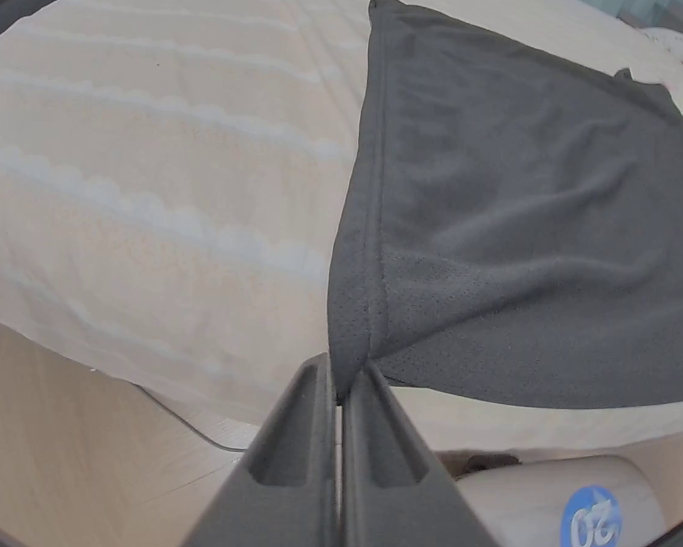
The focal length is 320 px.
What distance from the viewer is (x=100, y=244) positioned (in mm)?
137

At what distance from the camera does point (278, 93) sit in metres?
0.20

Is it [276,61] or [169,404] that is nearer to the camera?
[276,61]

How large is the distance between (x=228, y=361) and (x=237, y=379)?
0.57 inches

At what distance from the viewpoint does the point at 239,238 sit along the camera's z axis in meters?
0.15

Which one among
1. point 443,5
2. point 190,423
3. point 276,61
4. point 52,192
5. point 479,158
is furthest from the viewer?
point 190,423

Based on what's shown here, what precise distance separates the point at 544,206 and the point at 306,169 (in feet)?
0.47

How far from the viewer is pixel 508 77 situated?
236 millimetres

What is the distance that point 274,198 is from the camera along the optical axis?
160 mm

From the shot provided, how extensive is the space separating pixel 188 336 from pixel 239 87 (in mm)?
167

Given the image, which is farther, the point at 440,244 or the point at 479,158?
the point at 479,158

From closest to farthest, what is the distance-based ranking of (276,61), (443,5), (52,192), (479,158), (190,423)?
(52,192), (479,158), (276,61), (443,5), (190,423)

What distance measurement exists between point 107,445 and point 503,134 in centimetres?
66.3

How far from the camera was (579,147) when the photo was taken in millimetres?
207

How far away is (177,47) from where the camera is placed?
20.7 cm

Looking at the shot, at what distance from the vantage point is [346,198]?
0.17 metres

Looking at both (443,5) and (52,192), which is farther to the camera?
(443,5)

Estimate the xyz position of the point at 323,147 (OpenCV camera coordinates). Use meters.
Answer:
(-0.011, -0.075, 0.181)

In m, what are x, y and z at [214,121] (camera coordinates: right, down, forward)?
(-0.080, -0.092, 0.175)

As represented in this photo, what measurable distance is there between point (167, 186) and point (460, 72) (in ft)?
0.80

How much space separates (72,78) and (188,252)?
0.647 feet

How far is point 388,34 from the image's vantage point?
245mm

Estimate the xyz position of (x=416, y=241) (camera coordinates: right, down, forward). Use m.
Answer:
(0.036, -0.015, 0.153)
